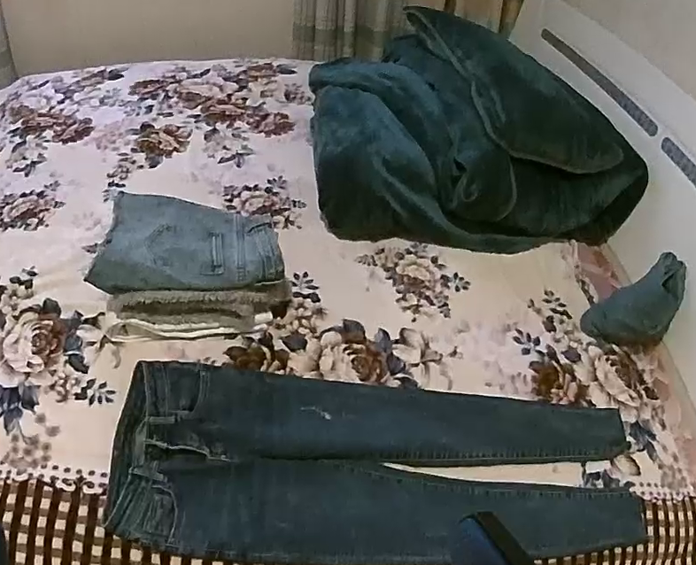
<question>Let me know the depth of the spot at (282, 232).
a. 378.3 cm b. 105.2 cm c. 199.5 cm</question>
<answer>b. 105.2 cm</answer>
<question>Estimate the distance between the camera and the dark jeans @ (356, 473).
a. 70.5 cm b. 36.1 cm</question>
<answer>a. 70.5 cm</answer>
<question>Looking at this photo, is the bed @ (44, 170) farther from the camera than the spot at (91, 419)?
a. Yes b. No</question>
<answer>a. Yes</answer>
